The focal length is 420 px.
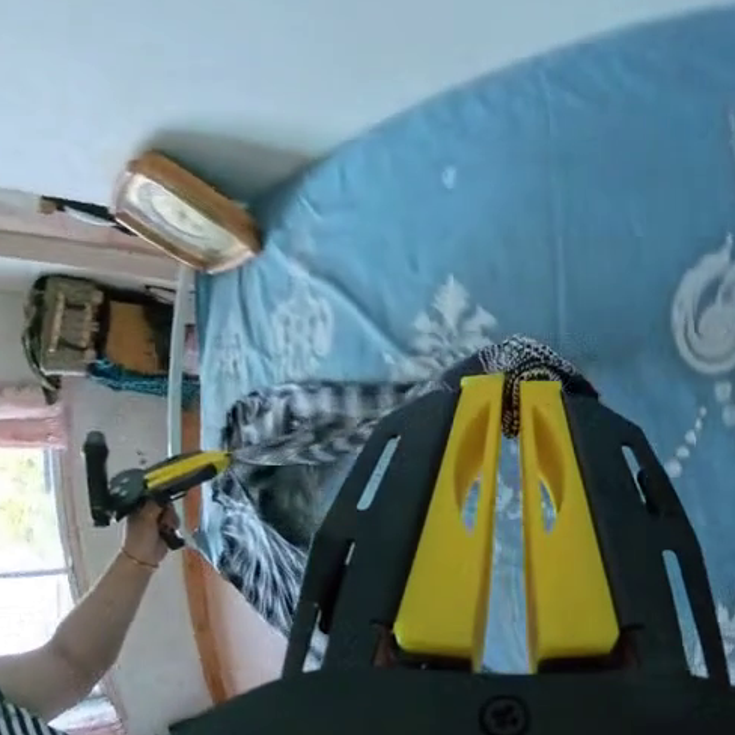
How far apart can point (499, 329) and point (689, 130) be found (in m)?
0.254

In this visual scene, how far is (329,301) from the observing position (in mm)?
639

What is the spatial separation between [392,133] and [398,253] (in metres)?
0.182

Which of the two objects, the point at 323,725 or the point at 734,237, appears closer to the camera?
the point at 323,725

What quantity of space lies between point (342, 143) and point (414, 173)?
0.203 m

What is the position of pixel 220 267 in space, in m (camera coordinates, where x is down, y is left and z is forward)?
(-0.231, 0.353, 0.995)

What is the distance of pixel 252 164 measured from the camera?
2.397ft

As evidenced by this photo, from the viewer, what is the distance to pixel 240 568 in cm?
93.6

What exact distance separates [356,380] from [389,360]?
73 millimetres

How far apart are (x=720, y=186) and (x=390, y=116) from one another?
0.447 metres

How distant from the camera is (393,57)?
0.425 m

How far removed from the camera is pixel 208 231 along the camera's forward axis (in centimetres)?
87.8

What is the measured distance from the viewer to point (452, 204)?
0.451m

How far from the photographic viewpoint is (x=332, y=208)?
25.48 inches

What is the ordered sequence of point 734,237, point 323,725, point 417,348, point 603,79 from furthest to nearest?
point 417,348
point 603,79
point 734,237
point 323,725

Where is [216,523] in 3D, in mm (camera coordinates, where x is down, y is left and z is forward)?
(382, 406, 1048)

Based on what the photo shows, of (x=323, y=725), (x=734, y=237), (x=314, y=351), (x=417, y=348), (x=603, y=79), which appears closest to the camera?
(x=323, y=725)

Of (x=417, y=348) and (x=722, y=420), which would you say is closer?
(x=722, y=420)

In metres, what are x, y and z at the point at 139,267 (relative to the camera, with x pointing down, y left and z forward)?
(-0.381, 0.903, 1.574)

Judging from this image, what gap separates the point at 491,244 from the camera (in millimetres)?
407

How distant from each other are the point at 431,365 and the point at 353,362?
0.150 m

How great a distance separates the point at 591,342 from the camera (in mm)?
319

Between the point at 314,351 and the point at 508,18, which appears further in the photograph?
the point at 314,351
